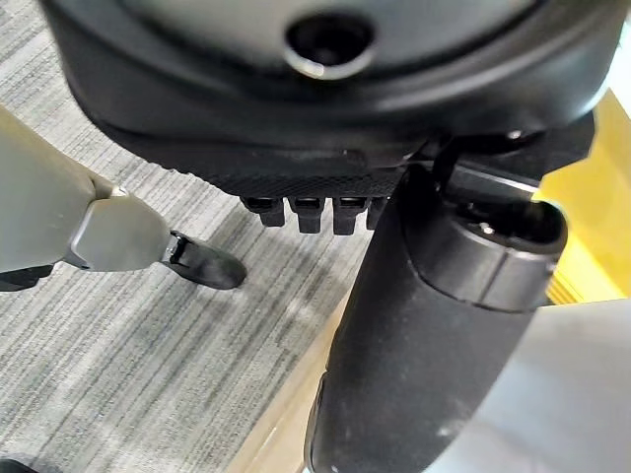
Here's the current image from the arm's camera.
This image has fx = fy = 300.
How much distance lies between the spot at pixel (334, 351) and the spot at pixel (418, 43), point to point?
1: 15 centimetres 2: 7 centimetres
2
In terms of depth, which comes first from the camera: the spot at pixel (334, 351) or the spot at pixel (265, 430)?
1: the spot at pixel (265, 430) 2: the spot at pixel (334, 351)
2
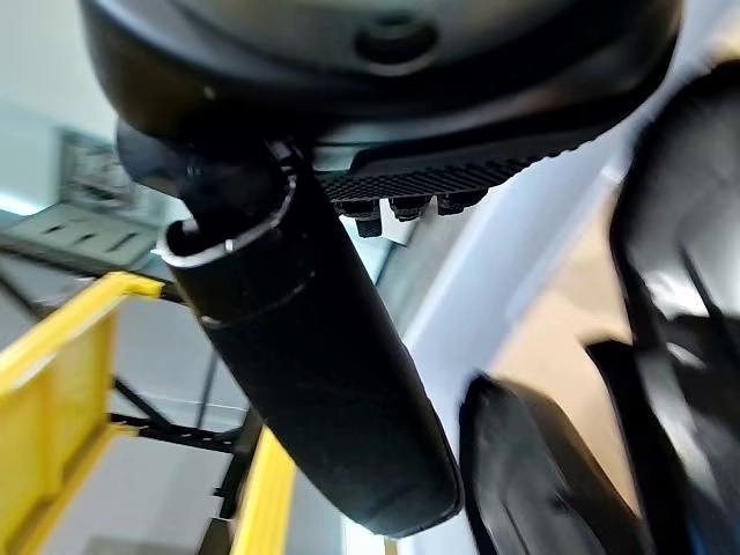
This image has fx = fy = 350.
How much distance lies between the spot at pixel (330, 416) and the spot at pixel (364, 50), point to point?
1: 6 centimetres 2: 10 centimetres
1
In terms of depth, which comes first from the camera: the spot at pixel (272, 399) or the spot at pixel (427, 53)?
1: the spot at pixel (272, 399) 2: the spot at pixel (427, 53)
2
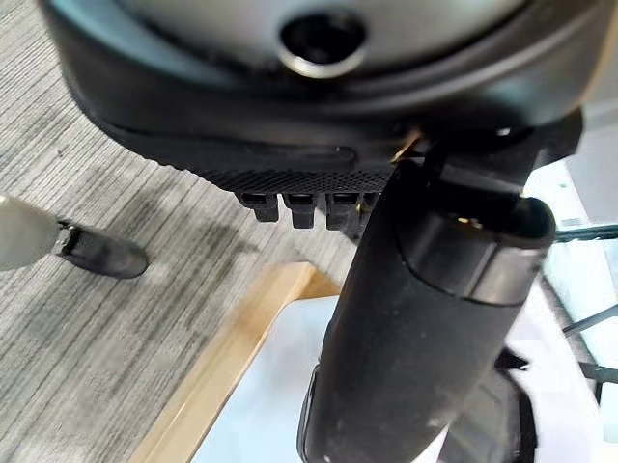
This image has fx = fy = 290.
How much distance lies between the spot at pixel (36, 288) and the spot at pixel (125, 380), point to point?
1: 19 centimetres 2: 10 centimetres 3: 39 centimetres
1
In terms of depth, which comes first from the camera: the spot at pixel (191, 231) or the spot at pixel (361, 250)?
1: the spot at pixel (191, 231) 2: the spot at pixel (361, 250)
2
